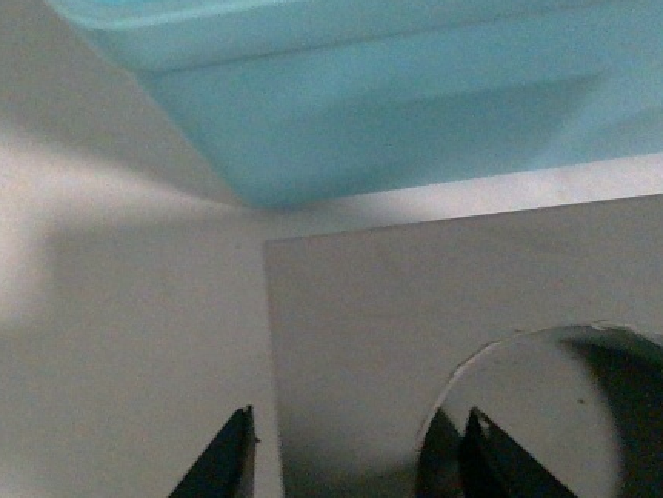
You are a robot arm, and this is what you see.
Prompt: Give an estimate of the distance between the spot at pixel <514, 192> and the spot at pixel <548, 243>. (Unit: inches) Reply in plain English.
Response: Taking depth into account, the spot at pixel <514, 192> and the spot at pixel <548, 243> are 3.6 inches apart.

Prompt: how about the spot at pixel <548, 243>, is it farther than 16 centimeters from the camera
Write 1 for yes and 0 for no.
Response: 0

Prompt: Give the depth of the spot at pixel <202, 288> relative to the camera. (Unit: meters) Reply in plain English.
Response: The distance from the camera to the spot at pixel <202, 288> is 0.183 meters.

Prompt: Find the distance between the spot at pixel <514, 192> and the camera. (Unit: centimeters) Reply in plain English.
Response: From the lens, the spot at pixel <514, 192> is about 18.6 centimeters away.

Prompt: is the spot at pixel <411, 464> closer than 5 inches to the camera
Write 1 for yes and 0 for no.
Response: 1

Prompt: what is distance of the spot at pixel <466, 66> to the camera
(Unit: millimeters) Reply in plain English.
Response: The distance between the lens and the spot at pixel <466, 66> is 114 millimeters.

